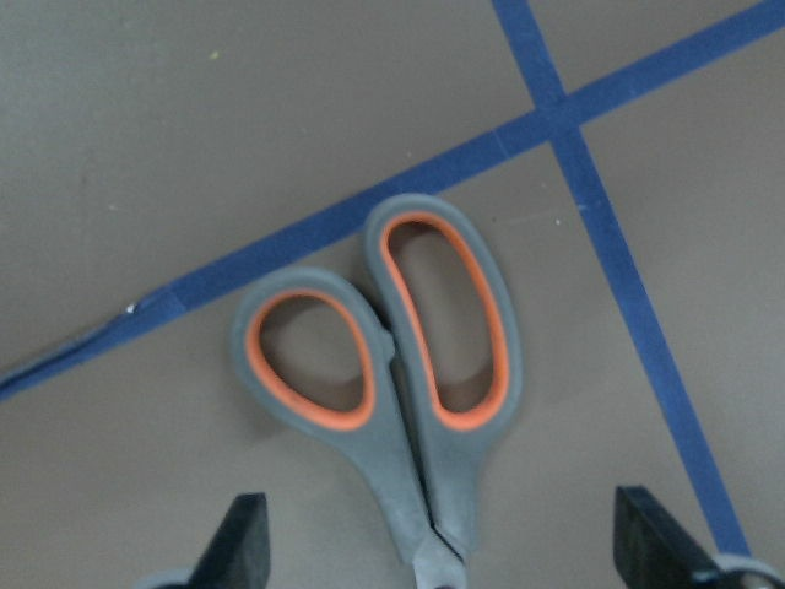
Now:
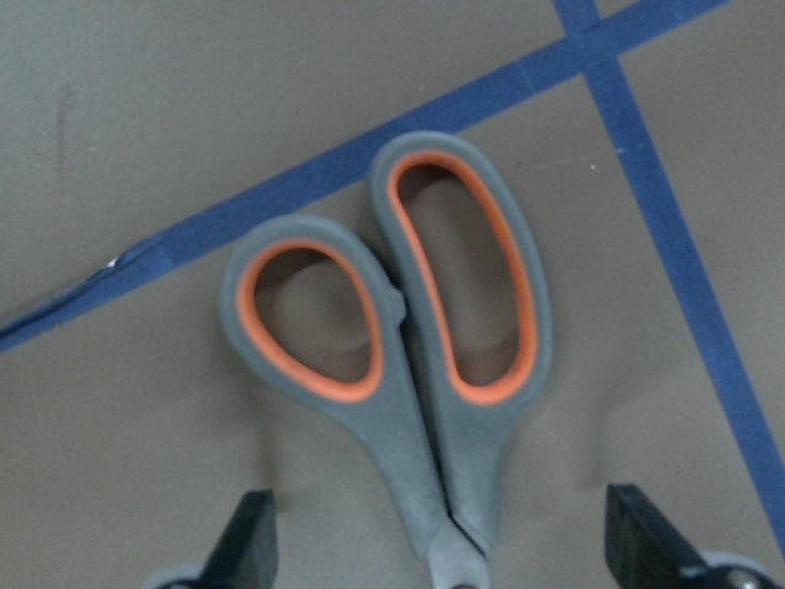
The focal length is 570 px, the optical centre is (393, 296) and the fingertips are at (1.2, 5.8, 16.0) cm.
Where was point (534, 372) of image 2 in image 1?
[506, 402]
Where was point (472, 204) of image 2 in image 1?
[453, 255]
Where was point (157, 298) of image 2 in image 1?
[171, 340]
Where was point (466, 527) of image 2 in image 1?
[447, 536]
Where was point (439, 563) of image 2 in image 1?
[423, 568]
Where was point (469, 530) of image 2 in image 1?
[449, 539]
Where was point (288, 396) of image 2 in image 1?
[291, 427]
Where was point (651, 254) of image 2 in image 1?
[608, 296]
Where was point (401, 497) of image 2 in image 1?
[390, 512]
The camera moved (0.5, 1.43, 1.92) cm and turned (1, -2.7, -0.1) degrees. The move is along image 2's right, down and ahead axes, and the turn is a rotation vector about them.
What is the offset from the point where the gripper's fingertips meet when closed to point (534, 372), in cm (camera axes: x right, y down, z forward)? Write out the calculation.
Match in image 1: (506, 402)
Lens distortion: small
Without the rotation = (506, 402) rotated by (-1, 2.7, 0.1) degrees = (534, 414)
Parallax in y = 414 - 372 = 42 px
Pixels from centre = 414 - 296 = 118 px
Depth = (focal length * move down - pixels from centre * move ahead) / parallax = (570 * 1.43 - 118 * 1.92) / 42 = (815.1 - 226.56) / 42 = 588.54 / 42 = 14.0 cm
Right of the camera = (x - centre x) * depth / focal length = (534 - 393) * 14.0 / 570 = 3.5 cm
Down from the camera = (y - centre y) * depth / focal length = (372 - 296) * 14.0 / 570 = 1.9 cm
Offset = (right, down, depth) - fingertips = (3.5, 1.9, 14.0) - (1.2, 5.8, 16.0) = (2.3, -3.9, -2.0) cm
Between the fingers? no
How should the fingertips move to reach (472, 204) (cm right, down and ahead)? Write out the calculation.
Match in image 1: (453, 255)
Lens distortion: small
Without the rotation = (453, 255) rotated by (-1, 2.7, 0.1) degrees = (480, 265)
Parallax in y = 265 - 204 = 61 px
Pixels from centre = 265 - 296 = -31 px
Depth = (focal length * move down - pixels from centre * move ahead) / parallax = (570 * 1.43 - (-31) * 1.92) / 61 = (815.1 - (-59.52)) / 61 = 874.62 / 61 = 14.3 cm
Right of the camera = (x - centre x) * depth / focal length = (472 - 393) * 14.3 / 570 = 2.0 cm
Down from the camera = (y - centre y) * depth / focal length = (204 - 296) * 14.3 / 570 = -2.3 cm
Offset = (right, down, depth) - fingertips = (2.0, -2.3, 14.3) - (1.2, 5.8, 16.0) = (0.8, -8.1, -1.7) cm
Between the fingers? no
